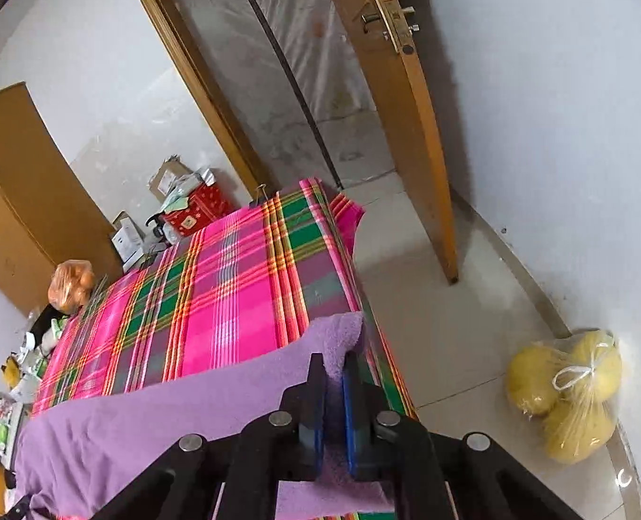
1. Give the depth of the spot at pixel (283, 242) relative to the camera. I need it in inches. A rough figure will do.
about 10 inches
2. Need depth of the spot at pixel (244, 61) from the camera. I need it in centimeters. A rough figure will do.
about 130 centimeters
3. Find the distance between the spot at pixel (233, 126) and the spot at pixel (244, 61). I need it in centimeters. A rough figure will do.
about 42 centimeters
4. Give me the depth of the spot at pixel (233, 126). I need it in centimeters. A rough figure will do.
about 135 centimeters
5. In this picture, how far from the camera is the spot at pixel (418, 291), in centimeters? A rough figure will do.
about 101 centimeters
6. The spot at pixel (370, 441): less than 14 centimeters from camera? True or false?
true
